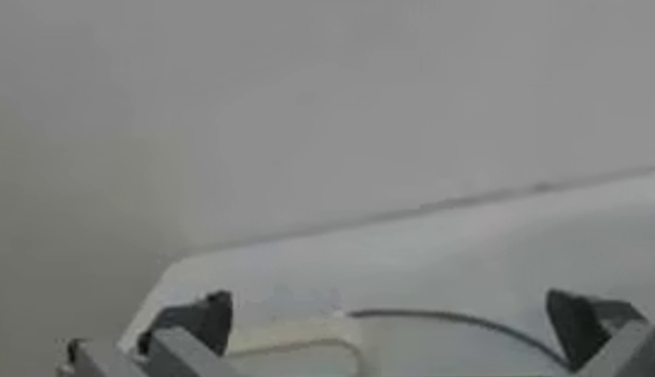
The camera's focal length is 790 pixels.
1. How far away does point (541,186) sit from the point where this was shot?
68.0 cm, roughly.
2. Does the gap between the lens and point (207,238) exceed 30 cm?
Yes
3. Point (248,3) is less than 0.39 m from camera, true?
No
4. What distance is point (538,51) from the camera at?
It's about 64.7 cm away.
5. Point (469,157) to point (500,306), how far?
It comes to 20.8 cm.
